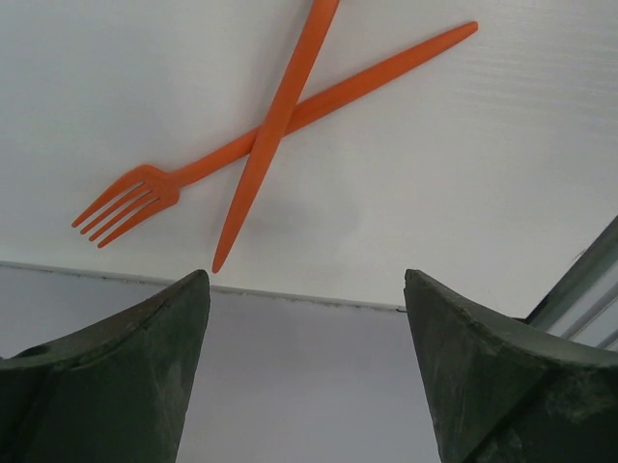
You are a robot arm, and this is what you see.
Ignoring sideways offset, the slim orange utensil seen at (321, 16) is ahead of the fingertips along the approach axis by 44 millimetres.
With respect to the gripper tips, the lateral displacement of the crossed orange fork is 73 millimetres left.
Measured along the approach axis, the fingertips are short of the crossed orange fork by 44 millimetres.
